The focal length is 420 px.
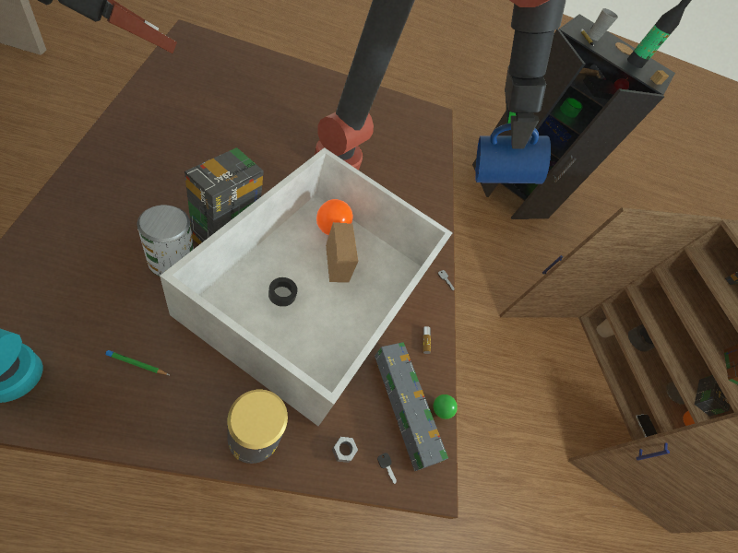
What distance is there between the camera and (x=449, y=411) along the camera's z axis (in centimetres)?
67.9

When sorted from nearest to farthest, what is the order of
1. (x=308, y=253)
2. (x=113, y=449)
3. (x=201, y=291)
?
1. (x=113, y=449)
2. (x=201, y=291)
3. (x=308, y=253)

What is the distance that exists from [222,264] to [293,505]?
910 mm

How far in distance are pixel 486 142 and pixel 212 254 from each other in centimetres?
47.7

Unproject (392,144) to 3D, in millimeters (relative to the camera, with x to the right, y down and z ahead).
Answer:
(61, -341, 1073)

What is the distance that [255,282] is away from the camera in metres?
0.747

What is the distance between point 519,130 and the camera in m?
0.616

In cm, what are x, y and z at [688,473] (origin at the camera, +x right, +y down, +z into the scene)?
(98.8, 60.9, 128.6)

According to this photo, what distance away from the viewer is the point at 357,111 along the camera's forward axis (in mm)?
830

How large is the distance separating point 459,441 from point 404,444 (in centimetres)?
95.3

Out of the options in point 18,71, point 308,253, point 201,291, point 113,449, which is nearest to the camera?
point 113,449

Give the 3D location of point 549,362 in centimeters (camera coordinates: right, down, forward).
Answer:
(78.8, 37.7, 181.8)

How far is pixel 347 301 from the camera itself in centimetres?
77.7

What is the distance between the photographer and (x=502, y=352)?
177.9cm

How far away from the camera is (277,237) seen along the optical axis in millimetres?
813

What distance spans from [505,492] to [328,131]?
133.8cm

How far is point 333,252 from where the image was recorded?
0.763 m

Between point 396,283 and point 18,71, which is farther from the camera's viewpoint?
point 18,71

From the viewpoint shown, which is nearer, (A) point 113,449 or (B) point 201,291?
(A) point 113,449

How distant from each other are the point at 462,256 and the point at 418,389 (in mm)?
1421

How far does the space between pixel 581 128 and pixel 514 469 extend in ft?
5.281

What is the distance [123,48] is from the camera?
216.3 cm
